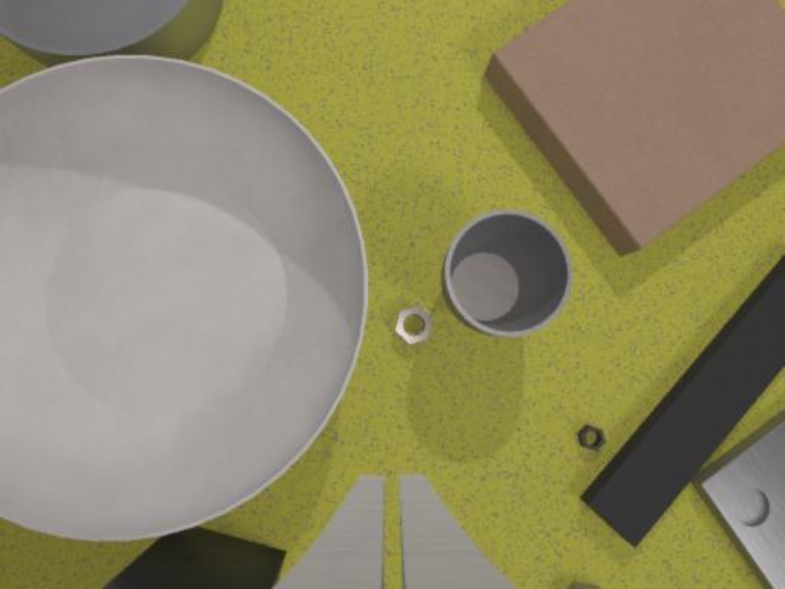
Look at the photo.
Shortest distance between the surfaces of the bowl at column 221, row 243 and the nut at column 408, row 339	3.5 centimeters
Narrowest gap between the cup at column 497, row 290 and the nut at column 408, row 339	1.3 centimeters
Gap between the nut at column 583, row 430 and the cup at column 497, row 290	7.4 centimeters
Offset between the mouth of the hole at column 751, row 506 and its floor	0.3 centimeters
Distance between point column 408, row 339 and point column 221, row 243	12.0 centimeters
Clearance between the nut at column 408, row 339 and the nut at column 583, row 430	10.3 centimeters
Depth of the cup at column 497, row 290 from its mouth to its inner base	5.7 centimeters
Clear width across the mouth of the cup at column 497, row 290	5.7 centimeters
